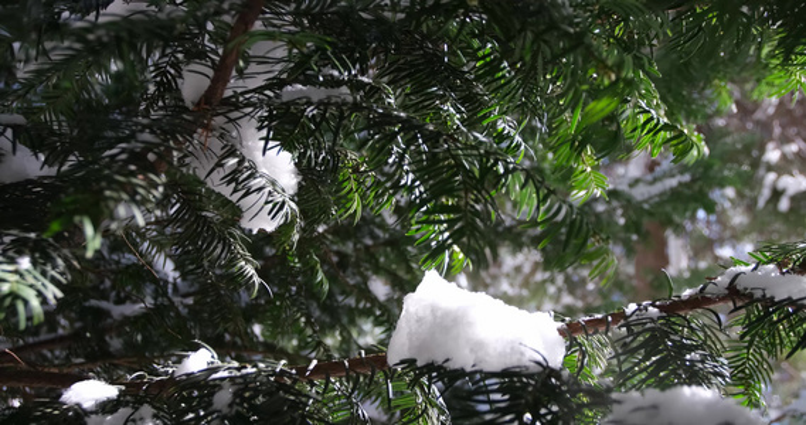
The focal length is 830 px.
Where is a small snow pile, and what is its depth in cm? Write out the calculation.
Location: (472, 330)
Edge pixels: (400, 319), (564, 346)
Size in the image = sqrt((564 - 400)^2 + (346 - 319)^2) = 166 px
True size ≈ 12.5 cm
Distance = focal length * true size / size in the image = 830 * 12.5 / 166 = 62.5 cm
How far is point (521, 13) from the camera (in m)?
0.56
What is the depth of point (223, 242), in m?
0.70
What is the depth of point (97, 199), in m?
0.48
